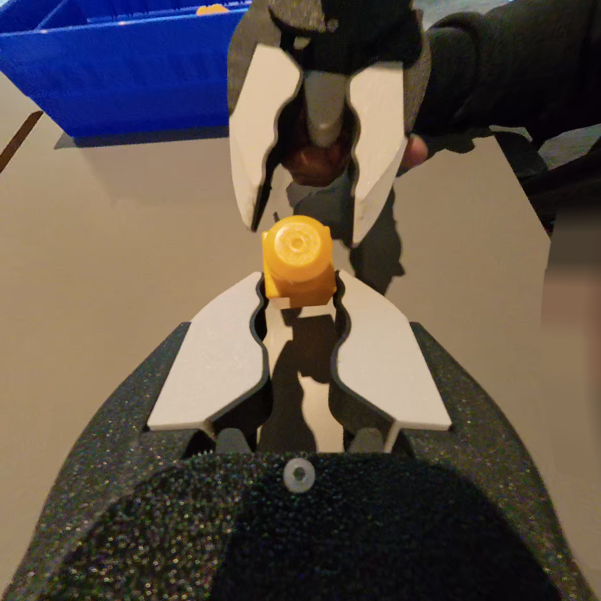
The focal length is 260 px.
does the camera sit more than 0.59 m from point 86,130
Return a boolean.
False
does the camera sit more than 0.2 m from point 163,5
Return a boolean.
True
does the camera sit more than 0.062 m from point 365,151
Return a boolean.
True
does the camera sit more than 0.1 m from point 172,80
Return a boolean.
True
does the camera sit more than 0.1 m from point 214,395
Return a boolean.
False
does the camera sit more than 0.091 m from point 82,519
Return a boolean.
False
